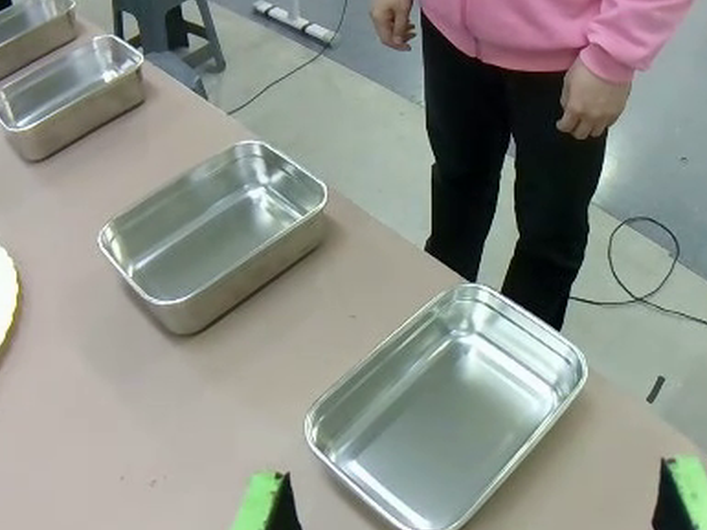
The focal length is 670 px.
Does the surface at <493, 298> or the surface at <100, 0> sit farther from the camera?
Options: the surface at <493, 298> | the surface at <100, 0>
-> the surface at <100, 0>
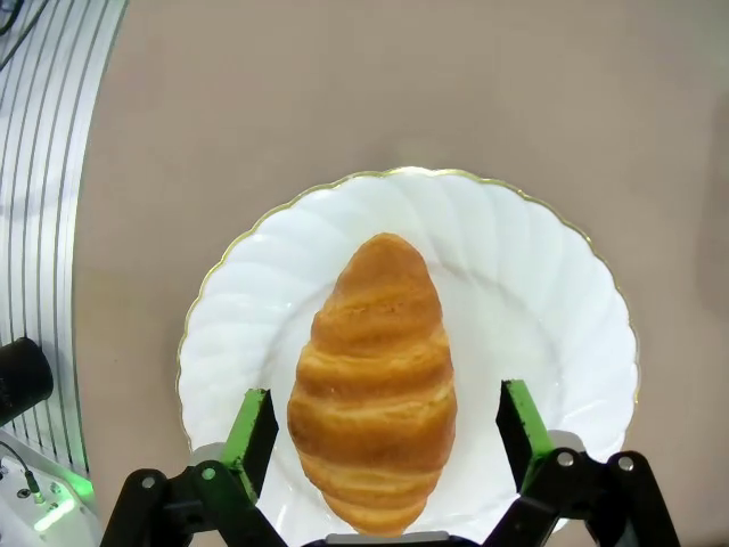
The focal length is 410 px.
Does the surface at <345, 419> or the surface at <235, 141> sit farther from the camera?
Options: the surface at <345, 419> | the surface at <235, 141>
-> the surface at <235, 141>
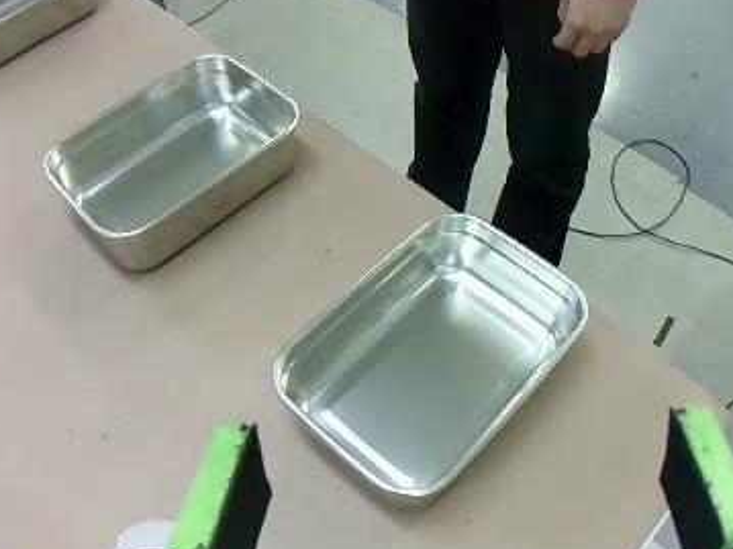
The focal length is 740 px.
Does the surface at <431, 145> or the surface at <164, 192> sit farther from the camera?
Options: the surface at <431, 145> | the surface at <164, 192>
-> the surface at <431, 145>
